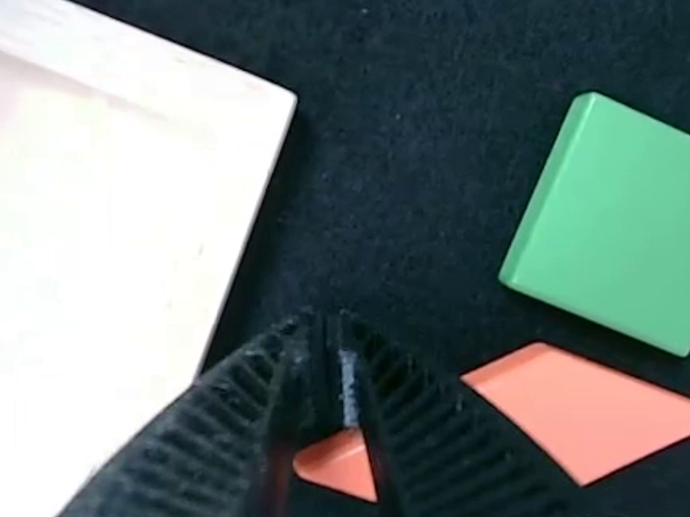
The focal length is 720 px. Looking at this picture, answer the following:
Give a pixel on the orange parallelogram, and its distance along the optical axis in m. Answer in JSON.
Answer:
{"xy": [592, 415], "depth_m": 0.125}

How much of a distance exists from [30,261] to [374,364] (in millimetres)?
60

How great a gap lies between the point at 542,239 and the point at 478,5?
0.04 metres

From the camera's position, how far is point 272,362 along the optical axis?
11.4cm

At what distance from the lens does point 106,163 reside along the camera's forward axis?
0.400ft

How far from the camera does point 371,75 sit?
123 millimetres

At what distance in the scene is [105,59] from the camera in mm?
120

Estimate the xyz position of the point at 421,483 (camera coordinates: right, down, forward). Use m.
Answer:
(0.010, 0.028, 0.090)

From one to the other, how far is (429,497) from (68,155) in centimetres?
8.0

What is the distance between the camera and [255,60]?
121mm

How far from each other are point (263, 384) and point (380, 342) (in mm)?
22

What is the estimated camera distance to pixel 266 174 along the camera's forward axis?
122mm

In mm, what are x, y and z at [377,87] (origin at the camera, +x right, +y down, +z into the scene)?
(6, -30, 123)

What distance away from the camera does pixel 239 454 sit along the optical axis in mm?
95

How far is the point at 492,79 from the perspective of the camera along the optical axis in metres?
0.12
